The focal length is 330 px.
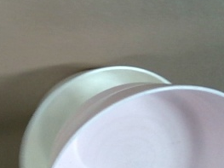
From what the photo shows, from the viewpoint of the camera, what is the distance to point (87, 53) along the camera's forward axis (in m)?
0.235

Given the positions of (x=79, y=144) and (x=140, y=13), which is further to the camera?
(x=140, y=13)

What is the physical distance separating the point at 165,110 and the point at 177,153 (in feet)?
0.096

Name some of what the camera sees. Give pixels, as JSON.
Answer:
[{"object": "white bowl", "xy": [62, 116]}]

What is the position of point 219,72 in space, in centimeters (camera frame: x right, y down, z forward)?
(8.3, -0.9, 27.5)

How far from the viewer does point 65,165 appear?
0.652 feet

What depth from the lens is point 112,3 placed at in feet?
0.764

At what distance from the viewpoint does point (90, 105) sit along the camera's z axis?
173 mm

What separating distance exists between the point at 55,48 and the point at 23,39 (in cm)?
2.3

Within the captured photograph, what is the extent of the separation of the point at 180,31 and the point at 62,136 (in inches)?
5.21

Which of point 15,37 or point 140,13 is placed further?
point 140,13

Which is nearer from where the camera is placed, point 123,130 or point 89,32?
point 123,130

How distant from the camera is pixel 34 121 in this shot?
22.1 cm

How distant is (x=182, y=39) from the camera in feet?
0.844

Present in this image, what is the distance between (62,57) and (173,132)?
89 mm

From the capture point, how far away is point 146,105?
0.205m

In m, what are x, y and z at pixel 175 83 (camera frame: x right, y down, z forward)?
(0.048, -0.001, 0.265)

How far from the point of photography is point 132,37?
9.59 inches
